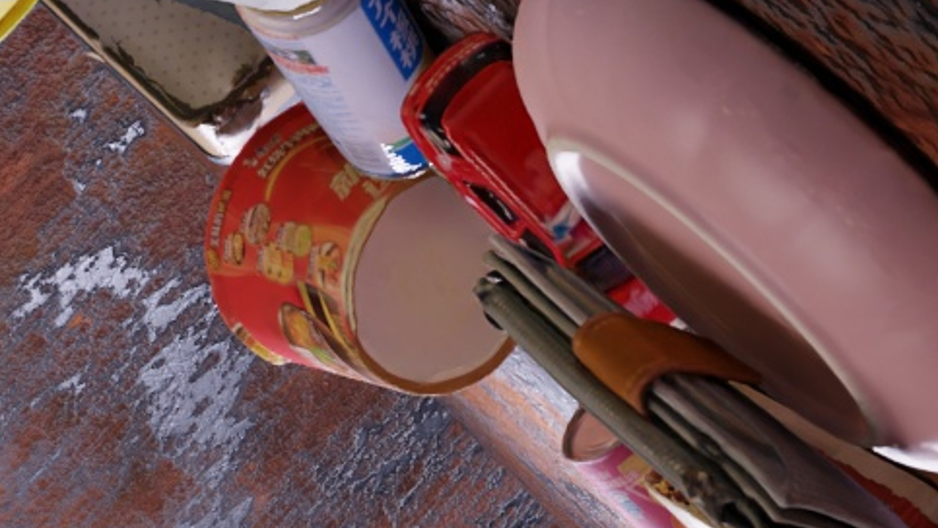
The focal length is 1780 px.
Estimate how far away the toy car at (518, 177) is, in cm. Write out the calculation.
Opposite edges: (477, 32), (651, 319)
Actual size ≈ 11.1 cm
Size in the image = √((651 - 477)² + (319 - 32)²) = 336 px
Depth = focal length × actual size / size in the image = 1780 × 11.1 / 336 = 58.8 cm
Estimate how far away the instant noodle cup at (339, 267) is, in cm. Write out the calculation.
Opposite edges: (203, 236), (492, 236)
Actual size ≈ 13.5 cm
Size in the image = 492 - 203 = 289 px
Depth = focal length × actual size / size in the image = 1780 × 13.5 / 289 = 83.1 cm
